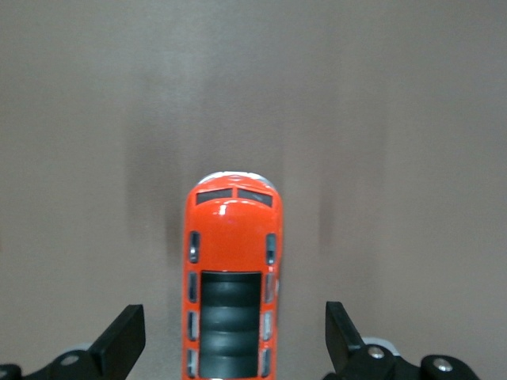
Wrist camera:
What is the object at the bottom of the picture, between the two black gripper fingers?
A toy vehicle
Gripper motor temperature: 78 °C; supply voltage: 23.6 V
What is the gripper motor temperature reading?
78 °C
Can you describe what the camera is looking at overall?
The camera looks down at a plain, smooth grey-brown surface. An orange-red toy vehicle with a dark panel on top sits between two black gripper fingers. The rest of the surface is empty apart from faint shadows and reflections.
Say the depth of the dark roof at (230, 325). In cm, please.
13.2 cm.
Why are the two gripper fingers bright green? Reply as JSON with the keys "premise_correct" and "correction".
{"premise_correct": false, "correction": "The gripper fingers are black, not bright green."}
